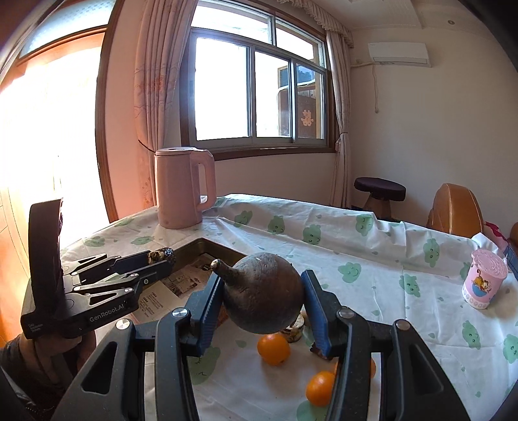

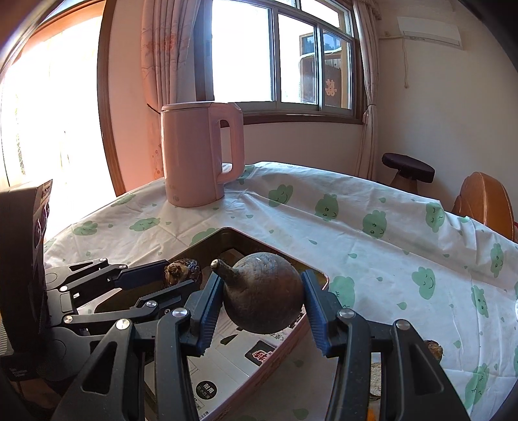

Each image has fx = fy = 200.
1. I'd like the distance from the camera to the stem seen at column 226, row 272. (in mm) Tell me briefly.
I'd estimate 95 mm.
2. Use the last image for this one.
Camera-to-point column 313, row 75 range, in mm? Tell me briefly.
Close to 1376 mm.
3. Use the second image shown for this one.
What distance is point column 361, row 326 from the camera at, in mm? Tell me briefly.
The depth is 64 mm.
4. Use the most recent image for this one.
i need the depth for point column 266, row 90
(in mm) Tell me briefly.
1208 mm.
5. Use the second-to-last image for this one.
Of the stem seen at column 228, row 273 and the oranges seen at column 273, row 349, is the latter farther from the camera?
Yes
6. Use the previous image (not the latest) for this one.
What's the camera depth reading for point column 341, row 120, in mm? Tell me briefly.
1966 mm.
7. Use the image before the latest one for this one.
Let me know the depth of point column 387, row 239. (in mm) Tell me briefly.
Depth: 360 mm.
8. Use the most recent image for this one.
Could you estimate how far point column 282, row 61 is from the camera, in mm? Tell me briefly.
Roughly 1154 mm.
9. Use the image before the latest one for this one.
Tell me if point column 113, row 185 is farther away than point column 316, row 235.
Yes
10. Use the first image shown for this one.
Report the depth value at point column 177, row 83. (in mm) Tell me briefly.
Its depth is about 922 mm.
